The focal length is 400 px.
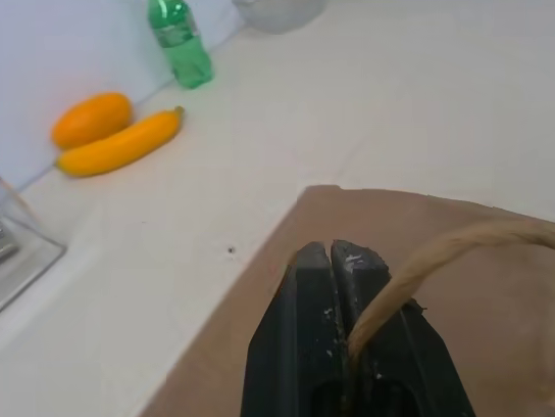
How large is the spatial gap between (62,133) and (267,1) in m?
0.501

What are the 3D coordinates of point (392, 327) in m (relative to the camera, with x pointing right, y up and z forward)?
(0.018, -0.019, 0.063)

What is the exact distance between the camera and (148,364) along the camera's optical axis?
0.303m

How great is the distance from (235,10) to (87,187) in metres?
0.467

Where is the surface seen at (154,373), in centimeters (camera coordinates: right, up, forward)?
(-8.9, -12.0, 29.5)

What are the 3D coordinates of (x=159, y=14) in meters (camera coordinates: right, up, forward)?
(-0.168, 0.277, 0.590)

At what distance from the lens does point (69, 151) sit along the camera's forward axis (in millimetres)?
531

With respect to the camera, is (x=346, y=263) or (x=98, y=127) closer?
(x=346, y=263)

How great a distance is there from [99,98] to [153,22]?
137mm

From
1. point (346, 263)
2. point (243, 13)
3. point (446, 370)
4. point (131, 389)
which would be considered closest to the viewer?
point (446, 370)

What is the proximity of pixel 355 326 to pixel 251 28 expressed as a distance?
2.733ft

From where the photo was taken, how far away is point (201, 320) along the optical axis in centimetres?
31.6

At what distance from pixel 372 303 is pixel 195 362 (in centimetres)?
25.1

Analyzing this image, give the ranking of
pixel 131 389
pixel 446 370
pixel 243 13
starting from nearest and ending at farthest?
pixel 446 370, pixel 131 389, pixel 243 13

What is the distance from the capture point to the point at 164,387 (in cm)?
28.1

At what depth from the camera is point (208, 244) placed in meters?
0.379

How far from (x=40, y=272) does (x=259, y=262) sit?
0.243 meters

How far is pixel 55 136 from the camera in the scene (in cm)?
56.7

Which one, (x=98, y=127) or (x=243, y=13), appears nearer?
(x=98, y=127)

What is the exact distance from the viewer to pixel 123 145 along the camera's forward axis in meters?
0.521

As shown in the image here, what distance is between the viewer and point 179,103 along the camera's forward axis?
63.5 cm

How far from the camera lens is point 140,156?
0.538 m

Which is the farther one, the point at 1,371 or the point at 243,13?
the point at 243,13
